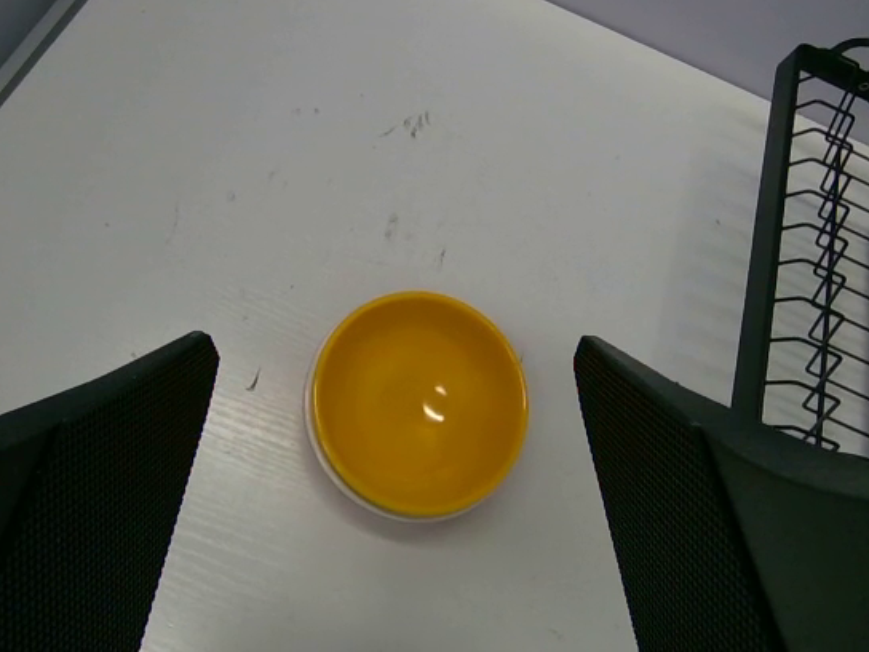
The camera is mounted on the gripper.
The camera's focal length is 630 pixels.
(1) Where the yellow bowl at (417, 389) currently is, that's where the dish rack at (820, 341) should go; what's the move in the camera's left/right, up/down and forward/back directions? Answer in millimetres.
Solution: left by 292, down by 14 and back by 107
(2) Does the yellow bowl at (417, 389) have a width below 200 millimeters? Reply YES or NO.
Solution: YES
